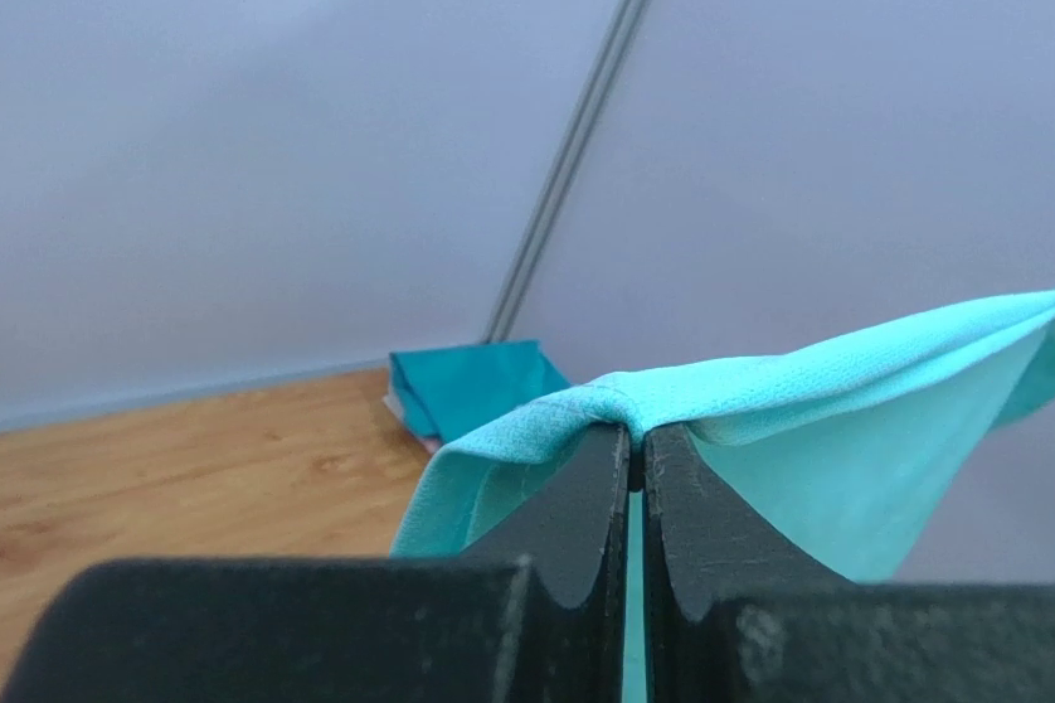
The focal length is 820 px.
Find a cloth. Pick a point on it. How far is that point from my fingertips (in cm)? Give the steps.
Where the fingertips would meet: at (638, 404), depth ≈ 14.9 cm
Cloth: at (460, 384), depth ≈ 104.9 cm
Forward = object depth − fingertip depth = 104.9 − 14.9 = 90.0 cm
Right of the fingertips ≈ -23.3 cm
Down from the fingertips ≈ 9.0 cm
Distance = √(forward² + right² + down²) = √(90.0² + (-23.3)² + 9.0²) = 93.4 cm
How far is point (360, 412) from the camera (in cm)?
105.0
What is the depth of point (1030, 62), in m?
0.852
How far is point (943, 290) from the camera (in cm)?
92.5
